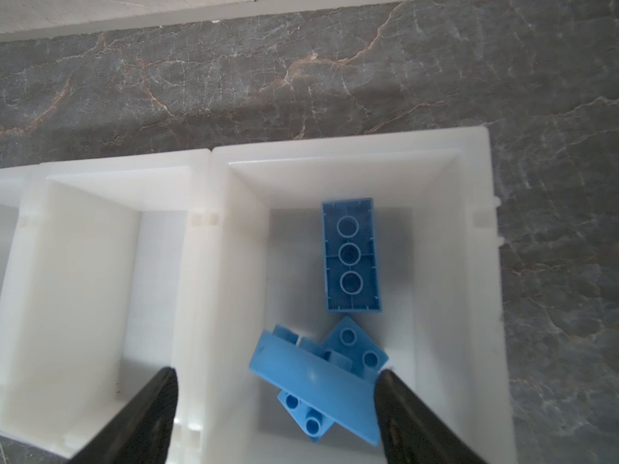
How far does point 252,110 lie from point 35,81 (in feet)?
0.948

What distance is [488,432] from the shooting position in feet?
0.310

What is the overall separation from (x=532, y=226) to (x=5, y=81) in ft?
1.807

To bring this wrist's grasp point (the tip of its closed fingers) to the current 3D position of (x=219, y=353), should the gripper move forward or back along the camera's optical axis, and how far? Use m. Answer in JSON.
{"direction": "forward", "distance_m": 0.019}

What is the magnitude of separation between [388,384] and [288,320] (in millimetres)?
107

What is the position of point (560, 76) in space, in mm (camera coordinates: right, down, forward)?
(158, -93, 188)

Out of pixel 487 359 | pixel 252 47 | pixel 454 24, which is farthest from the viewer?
pixel 252 47

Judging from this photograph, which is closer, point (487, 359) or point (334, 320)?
point (487, 359)

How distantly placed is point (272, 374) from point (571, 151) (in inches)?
8.46

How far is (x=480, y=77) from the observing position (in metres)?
0.195

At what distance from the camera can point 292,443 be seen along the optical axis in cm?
17.0

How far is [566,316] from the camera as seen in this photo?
0.166 meters

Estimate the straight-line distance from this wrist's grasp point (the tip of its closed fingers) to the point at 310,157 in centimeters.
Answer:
8.6

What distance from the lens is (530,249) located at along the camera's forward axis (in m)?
0.174

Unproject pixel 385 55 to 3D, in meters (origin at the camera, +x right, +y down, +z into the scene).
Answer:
(0.057, -0.127, 0.208)

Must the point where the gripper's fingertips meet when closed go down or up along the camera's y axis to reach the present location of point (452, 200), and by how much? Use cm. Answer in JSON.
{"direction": "up", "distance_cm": 6.3}

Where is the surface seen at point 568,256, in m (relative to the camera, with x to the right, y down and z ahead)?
(0.148, 0.013, 0.171)

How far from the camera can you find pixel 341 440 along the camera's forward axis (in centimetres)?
17.0

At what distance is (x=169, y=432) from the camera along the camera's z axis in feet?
0.265

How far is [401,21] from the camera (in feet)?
0.693

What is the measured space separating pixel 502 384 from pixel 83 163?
0.716 ft

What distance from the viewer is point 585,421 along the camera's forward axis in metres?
0.157

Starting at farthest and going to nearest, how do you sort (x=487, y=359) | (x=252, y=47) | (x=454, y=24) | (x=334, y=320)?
1. (x=252, y=47)
2. (x=454, y=24)
3. (x=334, y=320)
4. (x=487, y=359)

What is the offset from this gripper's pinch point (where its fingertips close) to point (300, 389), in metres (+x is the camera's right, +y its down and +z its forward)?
(0.008, 0.018, 0.026)

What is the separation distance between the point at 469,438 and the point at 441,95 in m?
0.190

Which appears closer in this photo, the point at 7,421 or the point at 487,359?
the point at 487,359
